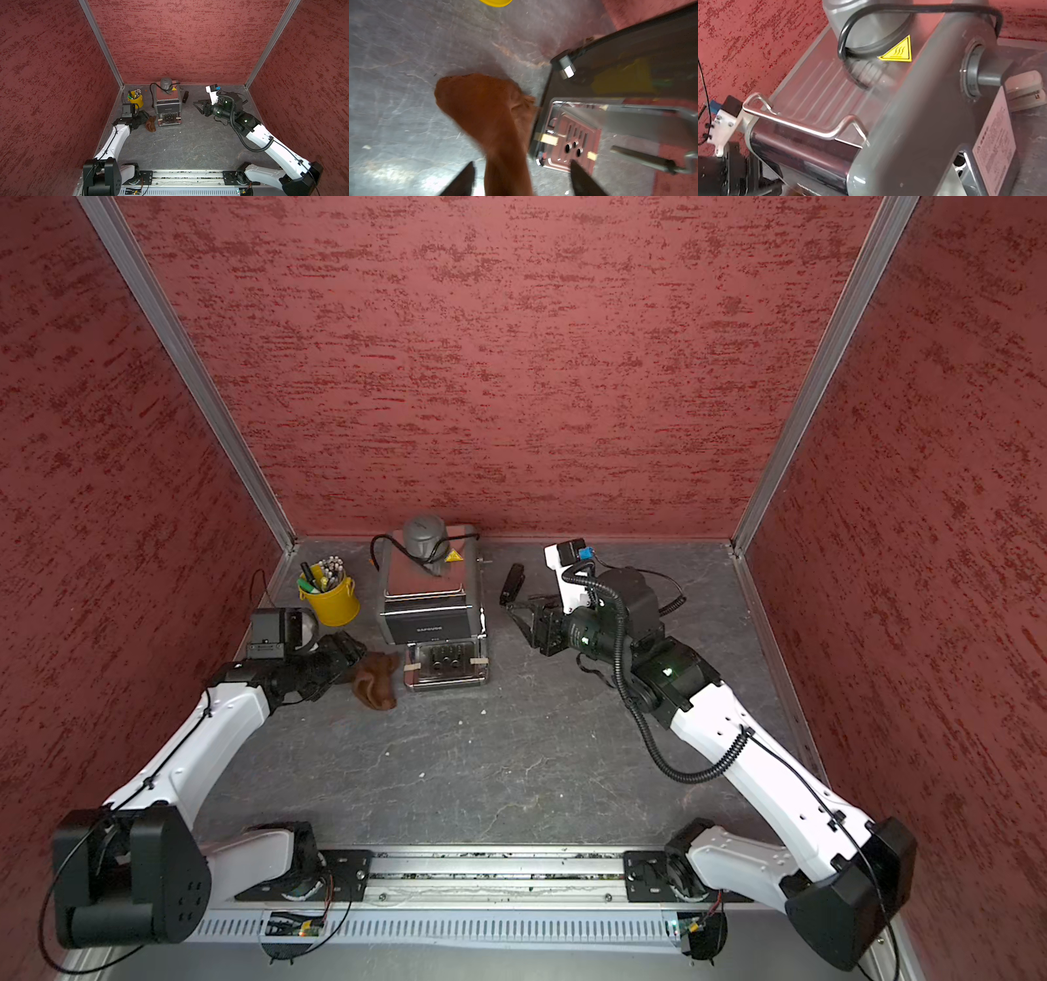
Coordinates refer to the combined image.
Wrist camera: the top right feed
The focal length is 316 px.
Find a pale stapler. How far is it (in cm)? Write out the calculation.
Pixel: (1027, 91)
Edges: (1020, 74), (1029, 109)
Size in pixels = √((1029 - 1020)² + (109 - 74)²) = 36 px
True size ≈ 5.4 cm
Distance from the camera = focal length × true size / size in pixels = 316 × 5.4 / 36 = 47.4 cm
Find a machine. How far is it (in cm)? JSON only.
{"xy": [910, 139], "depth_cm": 22.8}
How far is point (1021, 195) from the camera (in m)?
0.416
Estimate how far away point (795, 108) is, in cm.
28.0
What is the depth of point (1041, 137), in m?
0.449
